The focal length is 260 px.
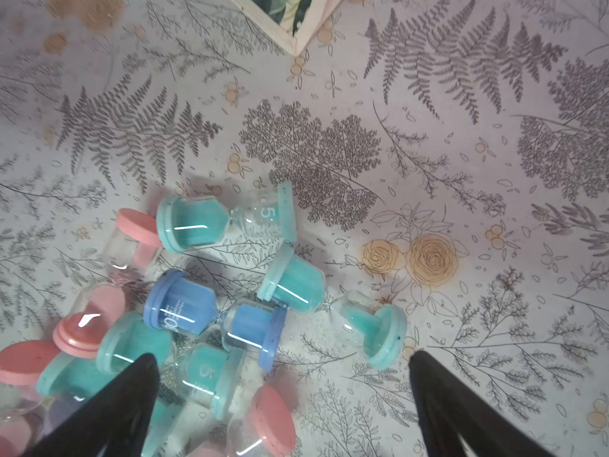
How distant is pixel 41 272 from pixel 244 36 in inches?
10.93

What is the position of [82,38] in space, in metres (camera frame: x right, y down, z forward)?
(-0.216, -0.172, 0.226)

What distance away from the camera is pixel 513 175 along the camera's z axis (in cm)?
22.1

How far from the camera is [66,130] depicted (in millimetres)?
223

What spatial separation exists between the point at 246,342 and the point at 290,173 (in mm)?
130

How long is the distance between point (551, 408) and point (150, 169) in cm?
37.4

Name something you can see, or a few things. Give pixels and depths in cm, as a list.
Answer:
- blue hourglass (214, 313): 19.5 cm
- teal hourglass (297, 285): 18.1 cm

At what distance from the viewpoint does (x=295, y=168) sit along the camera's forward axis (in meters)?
0.221

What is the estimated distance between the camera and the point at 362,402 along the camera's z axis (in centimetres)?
21.5

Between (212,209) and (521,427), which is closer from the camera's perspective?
(212,209)

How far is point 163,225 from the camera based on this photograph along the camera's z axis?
0.176m

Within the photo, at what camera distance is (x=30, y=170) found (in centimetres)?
22.1

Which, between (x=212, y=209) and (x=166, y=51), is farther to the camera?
(x=166, y=51)

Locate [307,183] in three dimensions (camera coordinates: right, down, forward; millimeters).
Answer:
(1, -36, 221)

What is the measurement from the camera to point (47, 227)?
21.9 centimetres

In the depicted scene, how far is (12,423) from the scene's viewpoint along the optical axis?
198 millimetres

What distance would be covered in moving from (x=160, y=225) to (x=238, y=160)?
3.34 inches
